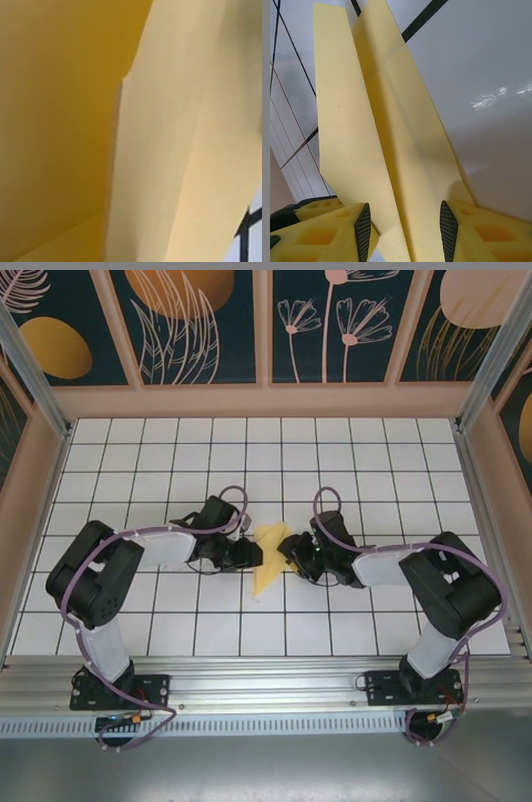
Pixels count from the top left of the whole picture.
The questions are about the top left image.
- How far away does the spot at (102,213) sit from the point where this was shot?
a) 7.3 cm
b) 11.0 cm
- b
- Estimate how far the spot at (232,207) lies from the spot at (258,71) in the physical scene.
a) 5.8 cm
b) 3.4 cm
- b
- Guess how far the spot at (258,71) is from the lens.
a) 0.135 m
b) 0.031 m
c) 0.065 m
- a
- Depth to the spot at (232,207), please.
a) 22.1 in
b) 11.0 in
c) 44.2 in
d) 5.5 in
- d
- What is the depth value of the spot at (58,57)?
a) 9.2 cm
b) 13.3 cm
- a
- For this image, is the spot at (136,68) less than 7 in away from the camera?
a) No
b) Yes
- b
